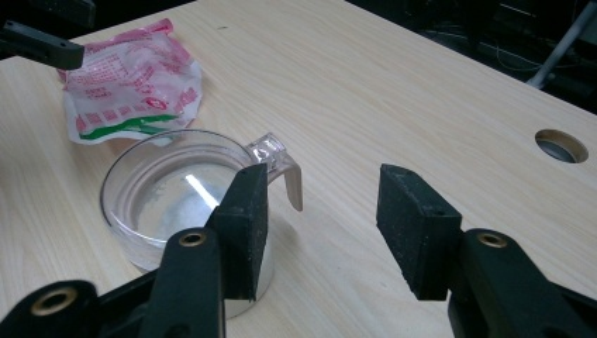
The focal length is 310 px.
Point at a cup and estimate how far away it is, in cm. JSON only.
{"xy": [168, 179], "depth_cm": 17.8}
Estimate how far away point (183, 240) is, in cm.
6.9
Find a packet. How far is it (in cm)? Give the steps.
Pixel: (133, 93)
Endpoints: (64, 102), (199, 66)
Span in the image = √((199 - 64)² + (102 - 66)²) = 140 px
Physical span ≈ 14.8 cm
Depth = focal length · physical span / span in the image = 310 · 14.8 / 140 = 32.8 cm
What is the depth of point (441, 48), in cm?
44.3
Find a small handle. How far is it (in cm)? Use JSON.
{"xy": [266, 149], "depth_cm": 17.3}
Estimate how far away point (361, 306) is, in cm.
21.8
